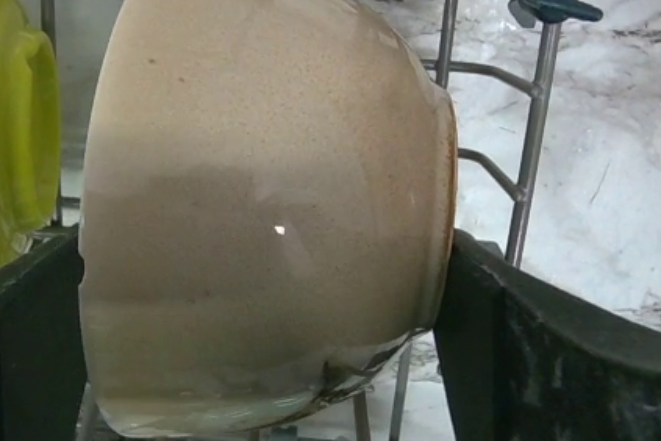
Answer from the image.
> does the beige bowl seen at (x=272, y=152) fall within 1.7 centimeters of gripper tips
No
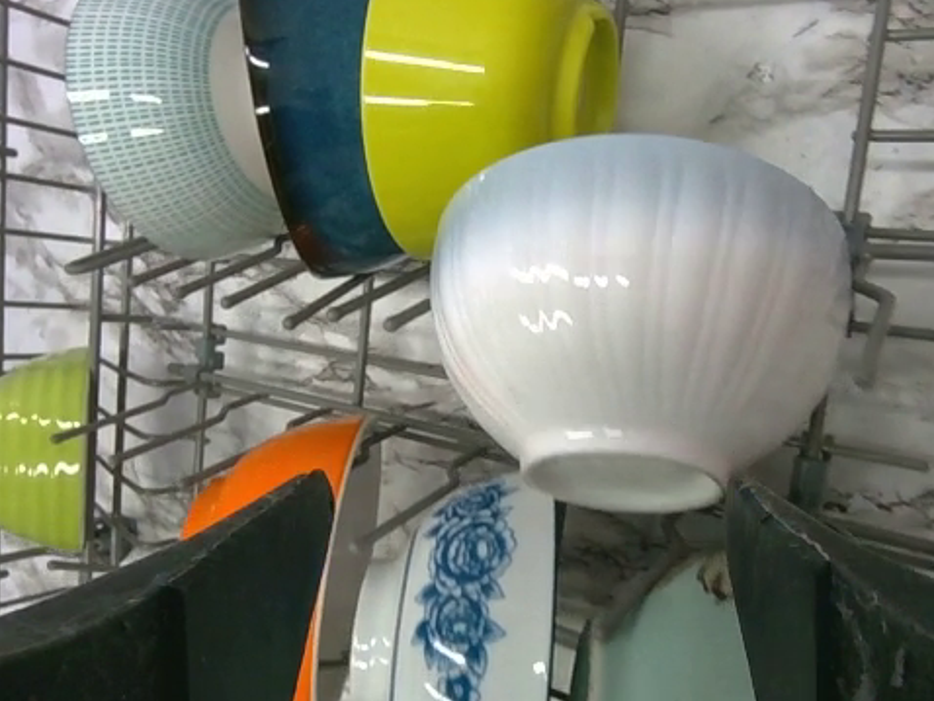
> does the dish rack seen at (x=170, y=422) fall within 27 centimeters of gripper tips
No
